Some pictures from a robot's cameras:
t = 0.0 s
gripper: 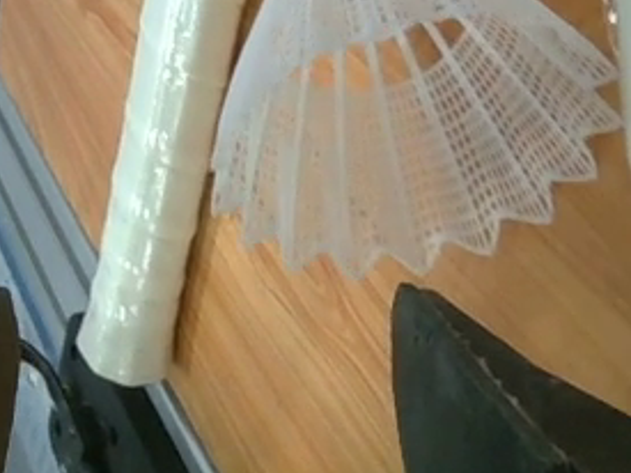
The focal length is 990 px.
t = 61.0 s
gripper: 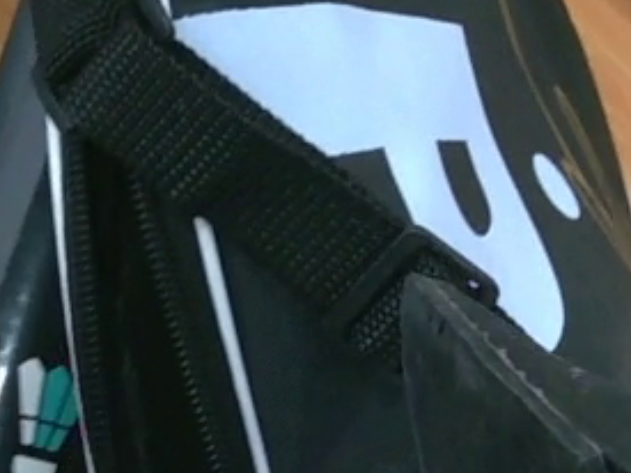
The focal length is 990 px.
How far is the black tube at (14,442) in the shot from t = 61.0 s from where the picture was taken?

0.233 m

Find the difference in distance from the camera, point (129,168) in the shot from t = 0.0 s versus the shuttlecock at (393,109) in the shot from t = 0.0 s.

0.071 m

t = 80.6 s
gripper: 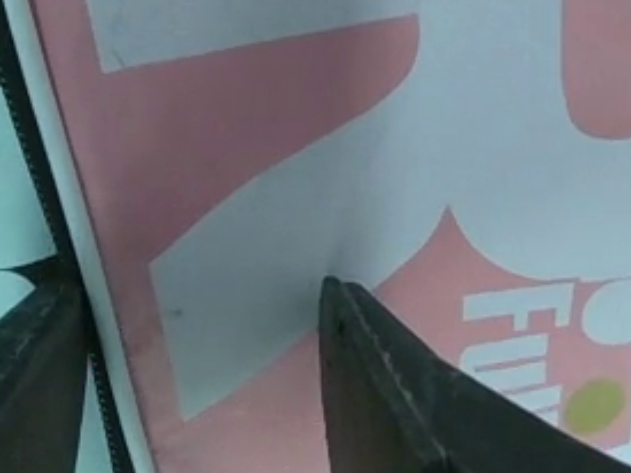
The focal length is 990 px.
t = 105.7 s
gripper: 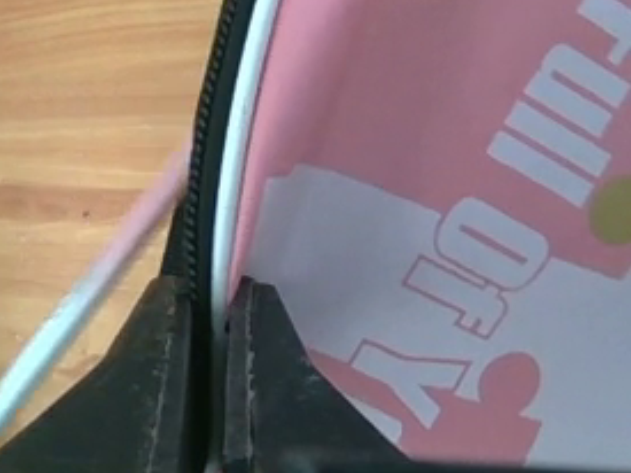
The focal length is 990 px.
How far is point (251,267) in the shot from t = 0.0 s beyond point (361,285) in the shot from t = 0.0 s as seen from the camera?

0.038 m

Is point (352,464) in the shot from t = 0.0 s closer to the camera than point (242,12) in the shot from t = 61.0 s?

no

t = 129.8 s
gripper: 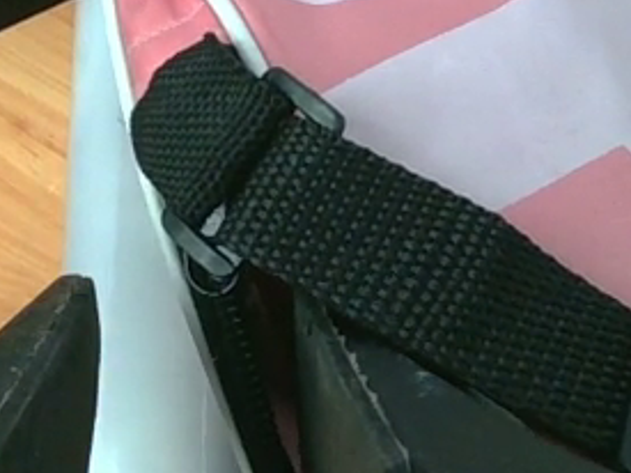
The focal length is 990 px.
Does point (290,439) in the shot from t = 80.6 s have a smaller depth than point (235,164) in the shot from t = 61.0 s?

no

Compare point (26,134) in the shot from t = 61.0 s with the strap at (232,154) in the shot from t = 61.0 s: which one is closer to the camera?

the strap at (232,154) in the shot from t = 61.0 s

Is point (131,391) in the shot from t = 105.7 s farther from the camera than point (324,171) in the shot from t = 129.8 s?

no

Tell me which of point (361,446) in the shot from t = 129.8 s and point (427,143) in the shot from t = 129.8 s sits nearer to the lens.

point (361,446) in the shot from t = 129.8 s

